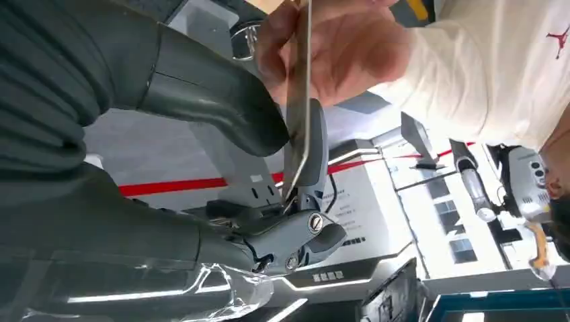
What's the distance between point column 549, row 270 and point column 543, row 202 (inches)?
Straight-line distance, point column 549, row 270 to point column 543, row 202: 12.9 in.
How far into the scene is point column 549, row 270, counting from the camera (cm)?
Point column 549, row 270 has a depth from the camera of 137.1 cm.
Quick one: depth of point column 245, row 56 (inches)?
The depth of point column 245, row 56 is 76.6 in.
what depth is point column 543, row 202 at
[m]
Point column 543, row 202 has a depth from the camera of 1.354 m.
